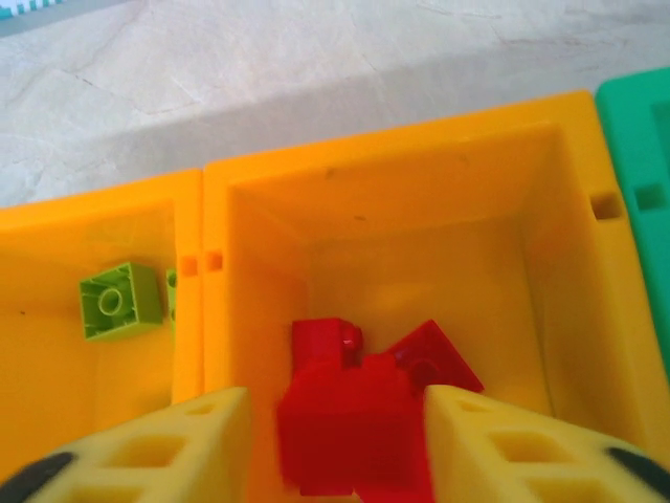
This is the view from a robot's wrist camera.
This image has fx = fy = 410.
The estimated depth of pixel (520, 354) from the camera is 170 mm.
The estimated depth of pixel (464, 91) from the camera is 203 mm.
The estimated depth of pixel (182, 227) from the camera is 136 mm.
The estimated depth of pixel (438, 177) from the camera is 138 mm.
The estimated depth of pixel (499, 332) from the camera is 173 mm.
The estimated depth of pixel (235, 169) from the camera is 135 mm.
